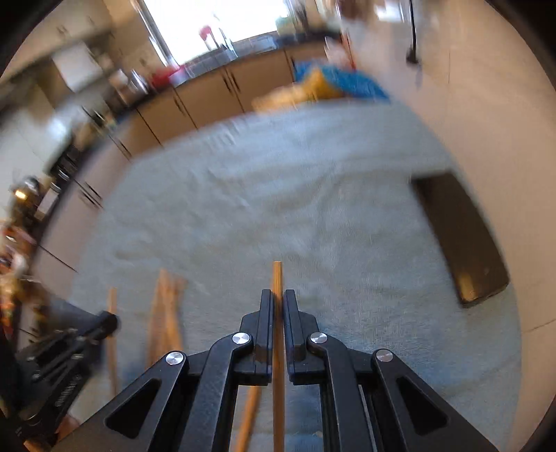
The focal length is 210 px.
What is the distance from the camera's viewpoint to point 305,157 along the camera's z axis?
28.4cm

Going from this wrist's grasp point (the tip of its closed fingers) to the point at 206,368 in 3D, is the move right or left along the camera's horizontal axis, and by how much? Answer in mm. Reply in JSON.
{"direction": "left", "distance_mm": 24}

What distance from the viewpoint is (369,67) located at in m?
0.602

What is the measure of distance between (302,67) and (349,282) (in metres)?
0.826

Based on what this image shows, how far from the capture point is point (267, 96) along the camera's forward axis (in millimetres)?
1120

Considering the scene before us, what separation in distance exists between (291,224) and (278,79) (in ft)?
4.036

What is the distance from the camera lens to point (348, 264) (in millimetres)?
190

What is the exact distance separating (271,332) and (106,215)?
499 millimetres

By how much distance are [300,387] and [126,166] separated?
1.468 m

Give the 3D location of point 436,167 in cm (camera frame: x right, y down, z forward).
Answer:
(22.2, -9.8, 21.6)

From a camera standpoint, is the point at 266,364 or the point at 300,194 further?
the point at 300,194

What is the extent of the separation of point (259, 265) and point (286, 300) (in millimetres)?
107

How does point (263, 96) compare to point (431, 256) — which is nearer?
point (431, 256)

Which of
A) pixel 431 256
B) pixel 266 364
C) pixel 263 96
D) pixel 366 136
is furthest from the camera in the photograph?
pixel 263 96

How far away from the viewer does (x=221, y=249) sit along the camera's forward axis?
9.37 inches

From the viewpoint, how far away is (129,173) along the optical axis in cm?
45.5

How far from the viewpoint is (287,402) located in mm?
138

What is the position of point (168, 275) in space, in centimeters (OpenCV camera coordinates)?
(-13.0, 4.5, 23.8)

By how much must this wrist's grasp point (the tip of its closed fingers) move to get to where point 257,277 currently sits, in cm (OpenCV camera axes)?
(-1.7, 0.1, 7.8)

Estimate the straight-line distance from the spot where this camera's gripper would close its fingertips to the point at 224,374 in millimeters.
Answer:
74

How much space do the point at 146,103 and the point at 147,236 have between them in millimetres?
1426

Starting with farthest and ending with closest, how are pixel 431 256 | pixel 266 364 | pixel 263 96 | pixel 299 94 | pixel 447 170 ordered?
pixel 263 96, pixel 299 94, pixel 447 170, pixel 431 256, pixel 266 364

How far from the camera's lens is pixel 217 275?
0.221m

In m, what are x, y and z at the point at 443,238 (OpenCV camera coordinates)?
(0.170, -0.001, 0.165)

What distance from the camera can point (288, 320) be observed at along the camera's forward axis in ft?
0.304

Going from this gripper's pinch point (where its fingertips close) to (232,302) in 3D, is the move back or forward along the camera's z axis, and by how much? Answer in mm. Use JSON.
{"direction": "forward", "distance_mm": 71}

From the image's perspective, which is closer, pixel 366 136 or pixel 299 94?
pixel 366 136
